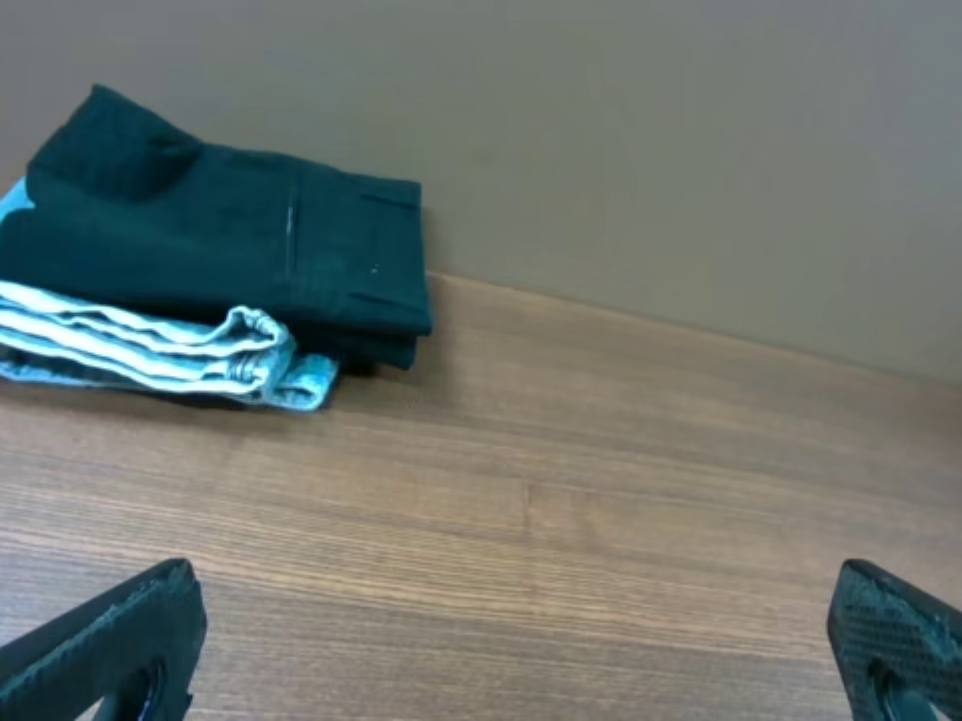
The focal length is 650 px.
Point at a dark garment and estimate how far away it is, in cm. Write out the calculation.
Pixel: (181, 227)
Endpoints: (26, 176), (424, 276)
Size in the image = √((424 − 26)² + (276 − 176)²) = 410 px
Physical size ≈ 25.3 cm
Depth = focal length × physical size ÷ size in the image = 650 × 25.3 ÷ 410 = 40.1 cm
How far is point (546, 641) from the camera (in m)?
0.298
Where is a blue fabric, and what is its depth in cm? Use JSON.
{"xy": [43, 337], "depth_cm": 32.9}
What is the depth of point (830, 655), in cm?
33.5
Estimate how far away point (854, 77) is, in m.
0.533
